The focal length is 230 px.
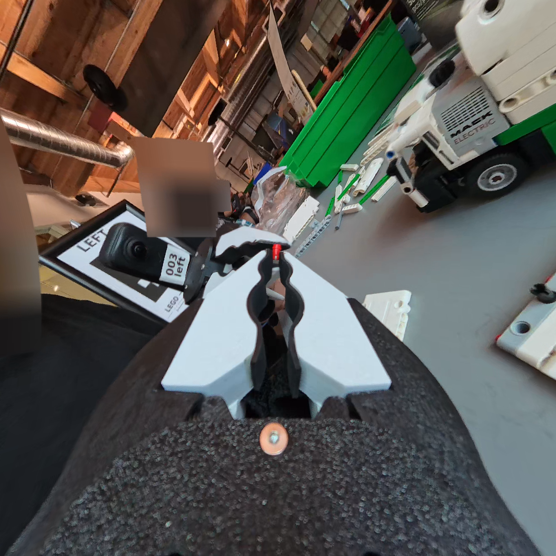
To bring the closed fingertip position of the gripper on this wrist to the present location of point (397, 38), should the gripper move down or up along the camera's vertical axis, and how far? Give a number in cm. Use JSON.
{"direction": "up", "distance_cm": 41.2}

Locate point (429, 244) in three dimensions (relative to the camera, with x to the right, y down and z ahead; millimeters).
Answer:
(118, -26, 181)

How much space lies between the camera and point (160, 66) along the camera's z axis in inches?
129.94

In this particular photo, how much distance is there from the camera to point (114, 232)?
8.29 inches

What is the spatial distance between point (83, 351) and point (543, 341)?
1.151 feet

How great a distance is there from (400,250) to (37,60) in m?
4.27

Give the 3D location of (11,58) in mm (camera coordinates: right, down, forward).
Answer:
(-2440, -2006, 2136)

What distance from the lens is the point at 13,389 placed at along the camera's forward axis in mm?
186

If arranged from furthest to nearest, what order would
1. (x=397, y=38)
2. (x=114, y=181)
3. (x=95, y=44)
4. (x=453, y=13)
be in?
(x=114, y=181) > (x=95, y=44) > (x=397, y=38) > (x=453, y=13)

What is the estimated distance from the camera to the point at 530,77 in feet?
0.34

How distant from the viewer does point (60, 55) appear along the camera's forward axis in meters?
2.71

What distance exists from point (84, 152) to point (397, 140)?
3832 mm

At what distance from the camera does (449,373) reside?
122 millimetres

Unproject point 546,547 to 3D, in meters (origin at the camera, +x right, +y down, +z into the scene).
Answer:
(0.084, 0.085, 0.073)

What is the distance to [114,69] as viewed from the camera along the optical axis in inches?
119.88

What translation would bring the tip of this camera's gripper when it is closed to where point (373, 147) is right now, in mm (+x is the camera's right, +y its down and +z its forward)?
(157, -197, 228)

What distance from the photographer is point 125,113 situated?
3.29 m

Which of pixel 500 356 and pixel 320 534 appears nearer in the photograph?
pixel 320 534

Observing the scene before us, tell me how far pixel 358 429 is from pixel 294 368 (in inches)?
0.94

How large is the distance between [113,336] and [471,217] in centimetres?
37.9

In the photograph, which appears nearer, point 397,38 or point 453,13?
point 453,13

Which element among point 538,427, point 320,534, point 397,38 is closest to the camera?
point 320,534

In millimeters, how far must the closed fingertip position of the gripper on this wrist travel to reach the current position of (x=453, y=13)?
503

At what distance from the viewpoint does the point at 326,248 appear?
33.6 centimetres

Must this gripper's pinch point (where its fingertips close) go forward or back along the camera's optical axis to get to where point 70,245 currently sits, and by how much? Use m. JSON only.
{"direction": "forward", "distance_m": 0.321}

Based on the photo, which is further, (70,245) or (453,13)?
(70,245)

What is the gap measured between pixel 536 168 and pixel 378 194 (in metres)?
0.15
